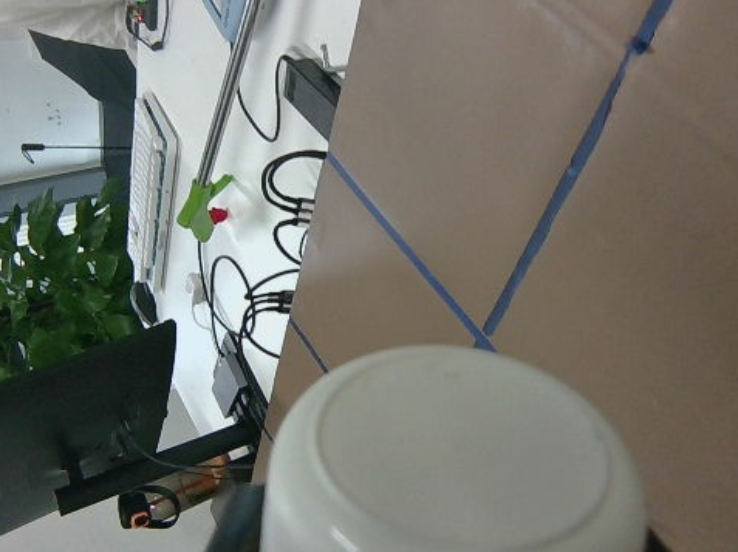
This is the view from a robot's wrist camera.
Checking: how far is the spot at pixel column 421, row 3 from my camera right now in cm? Leave out the unit.
Answer: 51.1
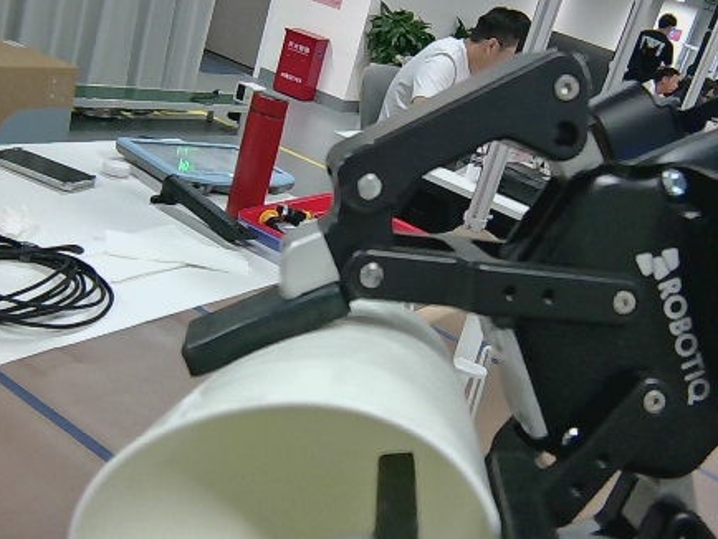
Checking: how far is the spot at pixel column 124, row 171 from my camera right now in cm? Leave out the unit.
Answer: 138.8
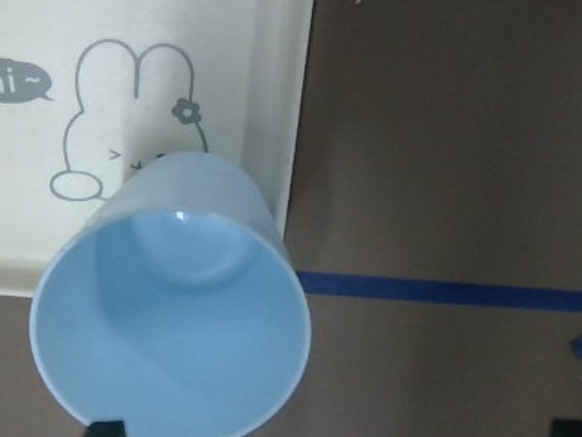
Checking: how far is the spot at pixel column 509, row 98 from my camera right now in cm? Leave out the unit.
Answer: 25.8
